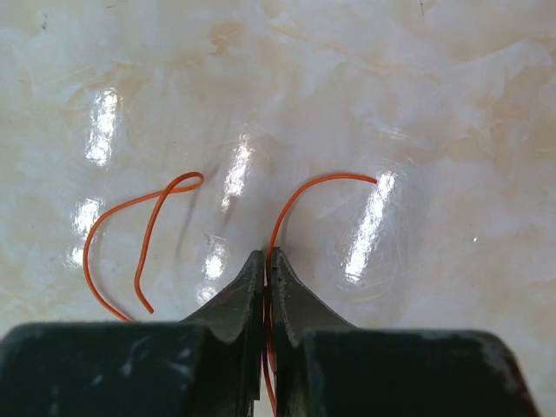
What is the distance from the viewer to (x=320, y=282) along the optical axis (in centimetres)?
15.3

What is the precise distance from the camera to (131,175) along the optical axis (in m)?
0.147

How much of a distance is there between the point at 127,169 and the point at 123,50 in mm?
49

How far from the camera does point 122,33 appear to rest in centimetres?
13.8

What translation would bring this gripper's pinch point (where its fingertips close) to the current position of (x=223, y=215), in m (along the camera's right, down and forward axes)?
(-0.020, -0.018, 0.000)

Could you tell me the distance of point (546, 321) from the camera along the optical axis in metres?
0.153

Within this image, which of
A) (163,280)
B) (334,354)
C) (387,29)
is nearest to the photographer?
(334,354)

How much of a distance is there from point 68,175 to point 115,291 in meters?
0.056

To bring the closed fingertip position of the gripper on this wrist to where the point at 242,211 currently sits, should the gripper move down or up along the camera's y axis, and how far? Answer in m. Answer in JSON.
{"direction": "up", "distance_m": 0.020}

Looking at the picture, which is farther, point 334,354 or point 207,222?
point 207,222

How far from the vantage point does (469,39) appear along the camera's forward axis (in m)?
0.134

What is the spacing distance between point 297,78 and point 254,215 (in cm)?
6.0

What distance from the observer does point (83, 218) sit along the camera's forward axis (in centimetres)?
15.1

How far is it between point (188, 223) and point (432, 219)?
106mm

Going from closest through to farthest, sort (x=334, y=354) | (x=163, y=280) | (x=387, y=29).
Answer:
(x=334, y=354)
(x=387, y=29)
(x=163, y=280)

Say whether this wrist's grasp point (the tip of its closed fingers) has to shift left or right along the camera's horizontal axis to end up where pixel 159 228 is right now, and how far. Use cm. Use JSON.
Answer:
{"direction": "left", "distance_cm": 4.9}

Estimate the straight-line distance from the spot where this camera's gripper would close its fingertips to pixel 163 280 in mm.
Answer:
50

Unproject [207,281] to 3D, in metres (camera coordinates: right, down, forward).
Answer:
(-0.032, 0.032, 0.154)

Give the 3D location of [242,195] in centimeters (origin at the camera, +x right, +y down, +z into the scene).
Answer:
(-1.5, -0.7, 14.7)

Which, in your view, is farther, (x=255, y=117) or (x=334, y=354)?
(x=255, y=117)

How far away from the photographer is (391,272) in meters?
0.151

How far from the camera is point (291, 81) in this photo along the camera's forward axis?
0.139 m

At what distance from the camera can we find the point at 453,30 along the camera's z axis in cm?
13.4

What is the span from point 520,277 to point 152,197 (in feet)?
0.548

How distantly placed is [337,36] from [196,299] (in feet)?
0.420

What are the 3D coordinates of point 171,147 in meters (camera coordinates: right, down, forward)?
(-0.045, -0.027, 0.145)
